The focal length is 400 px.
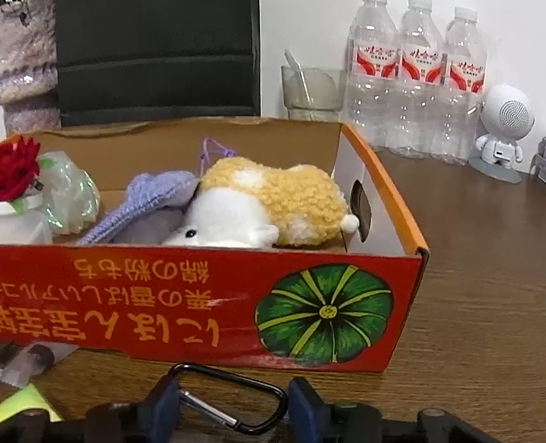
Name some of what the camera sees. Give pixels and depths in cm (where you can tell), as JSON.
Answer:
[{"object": "black bag", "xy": [157, 15], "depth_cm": 42.2}, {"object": "black carabiner", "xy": [233, 395], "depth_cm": 17.4}, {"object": "glass", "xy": [311, 93]}, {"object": "red cardboard box", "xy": [135, 301], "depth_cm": 16.8}, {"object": "plush toy", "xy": [271, 209], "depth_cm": 25.6}]

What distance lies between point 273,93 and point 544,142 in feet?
1.428

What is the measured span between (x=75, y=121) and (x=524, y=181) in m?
0.634

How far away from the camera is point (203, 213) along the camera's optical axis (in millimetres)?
233

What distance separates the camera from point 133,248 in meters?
0.154

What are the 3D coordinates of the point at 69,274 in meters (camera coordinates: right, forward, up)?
(-0.090, 0.161, -0.021)

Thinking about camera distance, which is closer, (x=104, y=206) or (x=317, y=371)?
(x=317, y=371)

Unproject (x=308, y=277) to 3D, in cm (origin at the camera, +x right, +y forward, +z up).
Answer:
(1.4, 15.9, -2.2)

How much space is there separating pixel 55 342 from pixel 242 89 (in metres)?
0.354

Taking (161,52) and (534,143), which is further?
(534,143)

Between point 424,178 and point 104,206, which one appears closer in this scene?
point 104,206

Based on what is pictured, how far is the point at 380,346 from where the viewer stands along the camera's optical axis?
178 mm

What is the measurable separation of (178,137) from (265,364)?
0.807ft

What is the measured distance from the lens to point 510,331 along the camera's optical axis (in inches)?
8.82

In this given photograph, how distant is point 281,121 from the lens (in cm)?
35.9

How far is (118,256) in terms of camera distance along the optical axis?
0.511 feet

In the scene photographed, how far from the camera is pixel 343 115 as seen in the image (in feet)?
1.727

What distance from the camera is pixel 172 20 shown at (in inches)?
16.64
